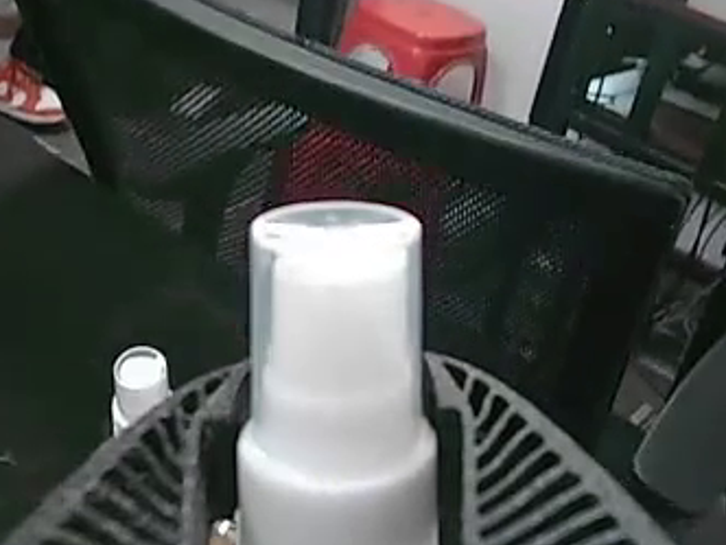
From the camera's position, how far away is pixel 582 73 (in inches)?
52.12

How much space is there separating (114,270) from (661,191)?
0.328 meters

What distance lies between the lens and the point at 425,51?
2080 millimetres

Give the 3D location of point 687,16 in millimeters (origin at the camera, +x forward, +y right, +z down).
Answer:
(1219, 408, -322)

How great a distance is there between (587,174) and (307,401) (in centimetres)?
37.4

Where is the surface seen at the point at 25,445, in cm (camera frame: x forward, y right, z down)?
(48.6, -16.1, 8.2)

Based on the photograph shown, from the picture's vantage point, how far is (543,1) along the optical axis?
214.1 centimetres

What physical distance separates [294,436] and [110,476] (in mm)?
21

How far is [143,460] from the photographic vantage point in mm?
109

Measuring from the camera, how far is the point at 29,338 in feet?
1.791

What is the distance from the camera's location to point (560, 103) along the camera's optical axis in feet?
4.475

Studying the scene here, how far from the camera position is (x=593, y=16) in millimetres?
1279

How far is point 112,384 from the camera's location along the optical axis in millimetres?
529

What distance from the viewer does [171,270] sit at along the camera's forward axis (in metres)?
0.616

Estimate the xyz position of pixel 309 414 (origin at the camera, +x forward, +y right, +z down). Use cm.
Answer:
(11.5, -0.6, 1.6)
